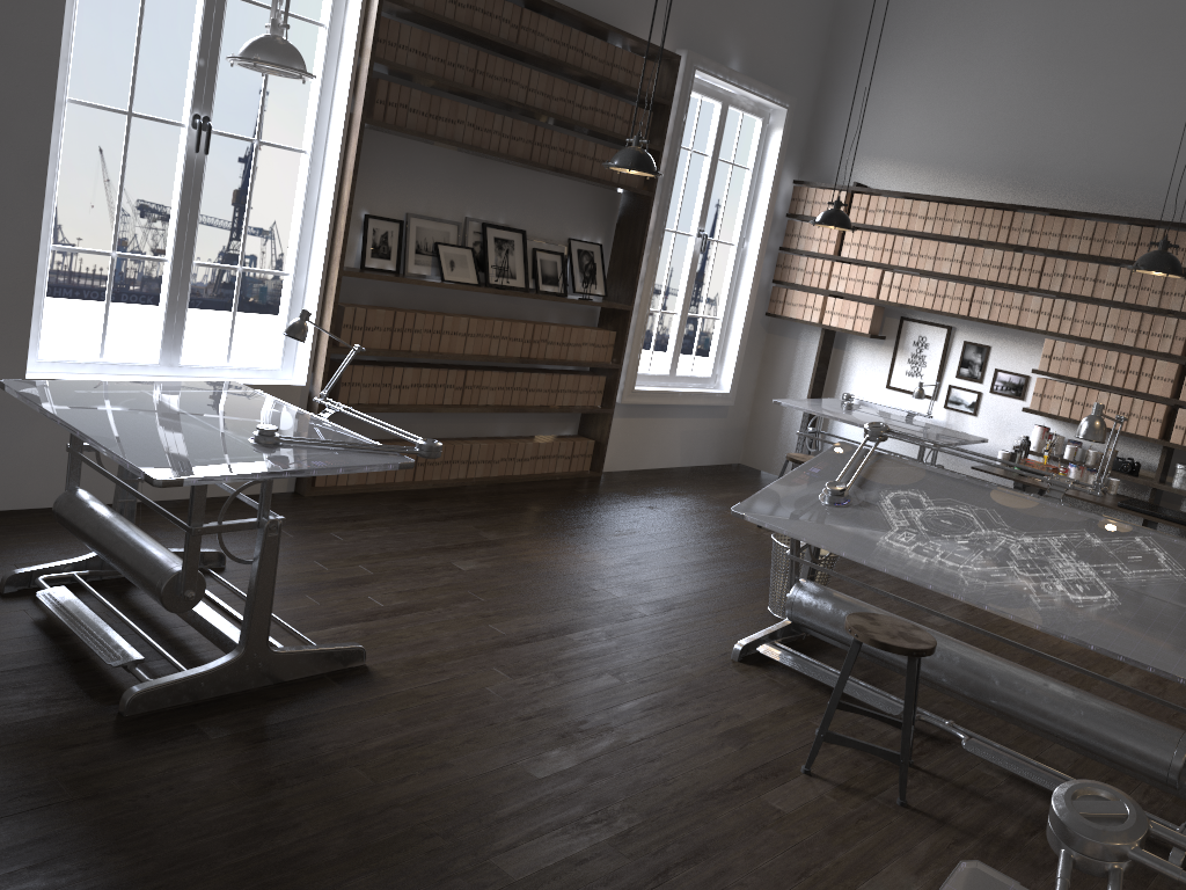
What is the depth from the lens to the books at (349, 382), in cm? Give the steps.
Opposite edges: (356, 363), (349, 405)
True size parallel to the image plane ≈ 23.9 cm
Size in pixels = sqrt((356 - 349)^2 + (405 - 363)^2) = 43 px
Focal length ≈ 1030 px
Distance = focal length * true size / size in pixels = 1030 * 23.9 / 43 = 572.5 cm
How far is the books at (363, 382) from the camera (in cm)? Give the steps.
Opposite edges: (365, 365), (362, 404)
True size parallel to the image plane ≈ 22.7 cm
Size in pixels = sqrt((365 - 362)^2 + (404 - 365)^2) = 39 px
Distance = focal length * true size / size in pixels = 1030 * 22.7 / 39 = 599.5 cm
